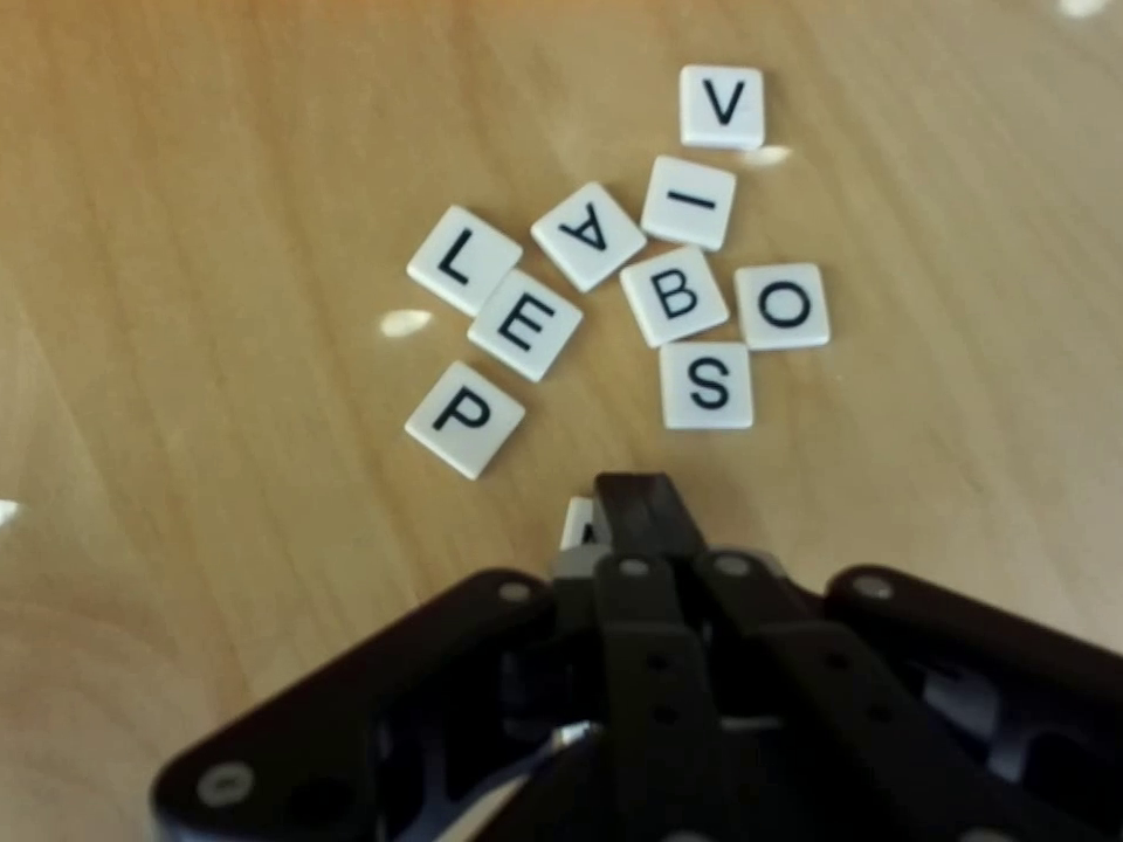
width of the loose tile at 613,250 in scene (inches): 0.8
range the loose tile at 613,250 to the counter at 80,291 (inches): 4.5
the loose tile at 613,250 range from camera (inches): 7.4
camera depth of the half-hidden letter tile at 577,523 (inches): 7.1
